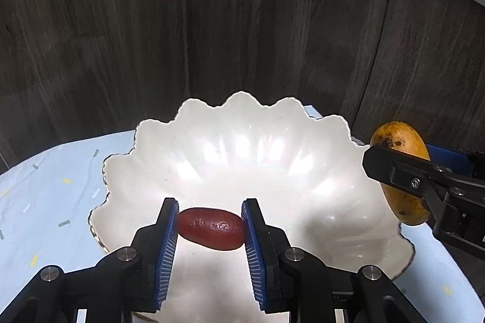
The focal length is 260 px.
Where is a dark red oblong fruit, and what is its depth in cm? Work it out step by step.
Location: (216, 229)
Opposite edges: (209, 247), (213, 208)
Size in pixels = sqrt((213 - 209)^2 + (247 - 208)^2) = 39 px
Actual size ≈ 1.7 cm
Depth = focal length * actual size / size in pixels = 260 * 1.7 / 39 = 11.3 cm
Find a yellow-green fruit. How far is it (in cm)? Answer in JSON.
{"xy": [395, 135], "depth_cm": 11.8}
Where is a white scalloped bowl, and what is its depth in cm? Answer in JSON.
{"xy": [233, 152], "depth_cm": 31.1}
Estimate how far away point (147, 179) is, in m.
0.261
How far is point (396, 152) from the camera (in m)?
0.106
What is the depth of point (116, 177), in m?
0.226
